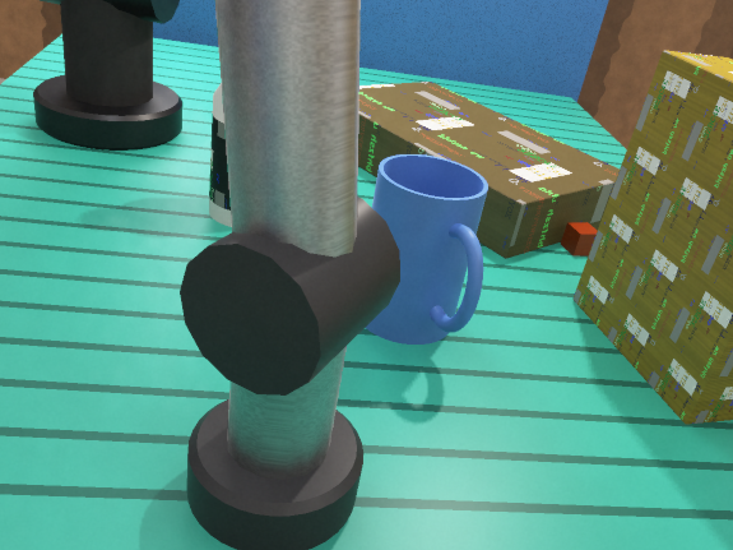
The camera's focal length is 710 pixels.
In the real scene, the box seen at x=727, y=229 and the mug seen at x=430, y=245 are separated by 0.182 meters, point to point.
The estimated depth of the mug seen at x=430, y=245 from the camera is 0.454 meters.
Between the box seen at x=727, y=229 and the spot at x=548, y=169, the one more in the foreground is the box seen at x=727, y=229.
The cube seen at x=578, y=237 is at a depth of 0.649 meters.
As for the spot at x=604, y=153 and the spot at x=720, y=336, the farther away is the spot at x=604, y=153.
